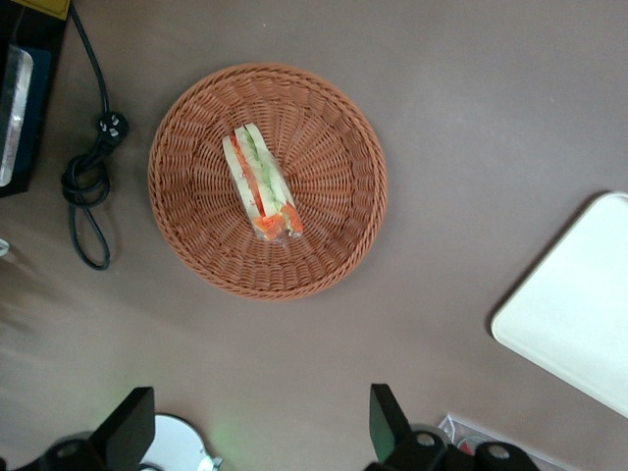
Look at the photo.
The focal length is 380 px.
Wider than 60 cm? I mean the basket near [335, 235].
No
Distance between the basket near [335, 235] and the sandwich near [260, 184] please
Roughly 151 mm in a straight line.
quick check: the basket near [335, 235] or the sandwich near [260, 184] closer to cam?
The sandwich, it seems.
